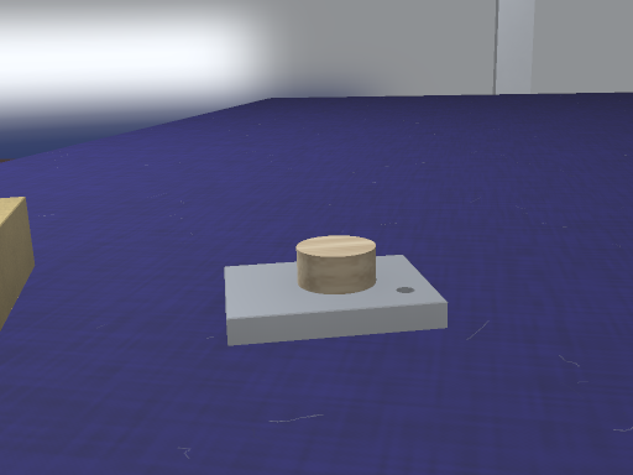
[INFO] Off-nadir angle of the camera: 75 degrees
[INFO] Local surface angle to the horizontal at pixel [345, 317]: 89 degrees
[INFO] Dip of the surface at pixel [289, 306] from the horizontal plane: 0 degrees
